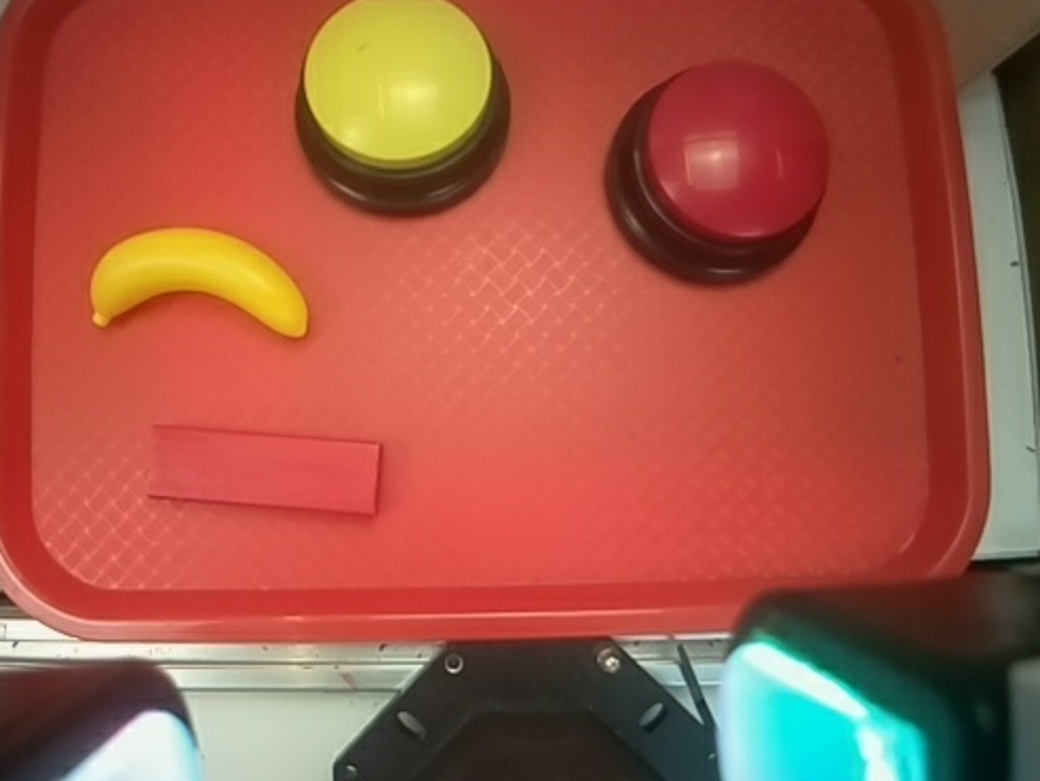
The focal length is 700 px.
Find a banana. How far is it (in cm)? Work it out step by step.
Position in the image: (199, 275)
Endpoints: (92, 273), (299, 287)
Size in pixels = √((299 − 92)² + (287 − 273)²) = 207 px
Actual size ≈ 8.1 cm
Distance from the camera = focal length × actual size ÷ size in pixels = 700 × 8.1 ÷ 207 = 27.4 cm
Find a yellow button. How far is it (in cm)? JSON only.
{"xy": [401, 81], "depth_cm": 24.3}
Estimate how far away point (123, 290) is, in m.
0.266
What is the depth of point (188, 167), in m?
0.280
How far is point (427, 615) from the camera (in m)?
0.262
